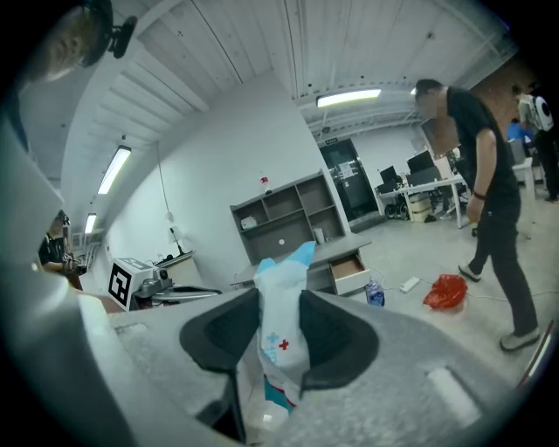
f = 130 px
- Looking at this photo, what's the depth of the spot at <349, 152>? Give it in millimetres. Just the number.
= 3467
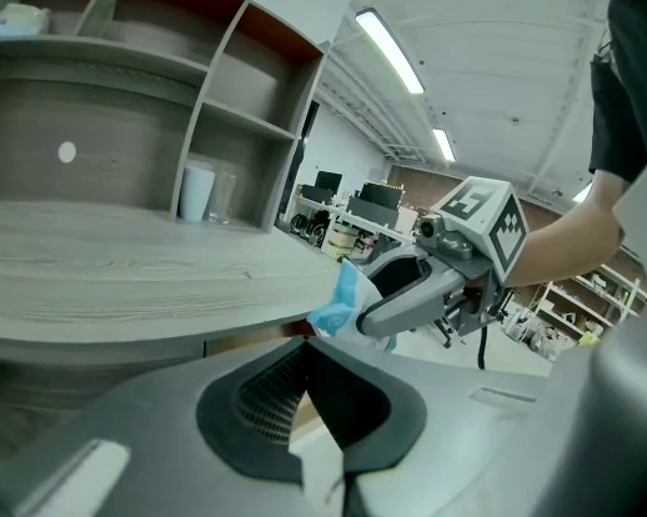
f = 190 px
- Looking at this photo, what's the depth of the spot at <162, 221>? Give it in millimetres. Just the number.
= 320
